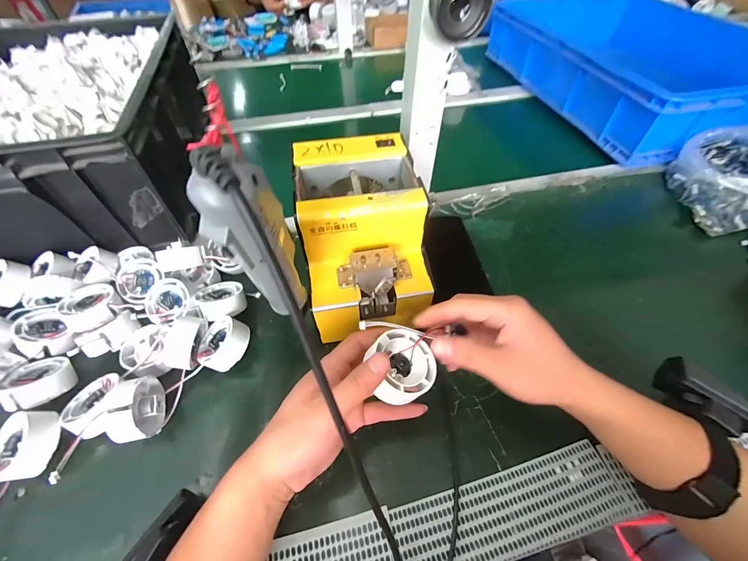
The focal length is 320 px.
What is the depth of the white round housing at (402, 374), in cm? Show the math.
Edge pixels: (399, 328), (399, 405)
Real span ~ 6.1 cm
Apparent span = 405 - 328 = 77 px
Depth = focal length * real span / apparent span = 320 * 6.1 / 77 = 25.4 cm
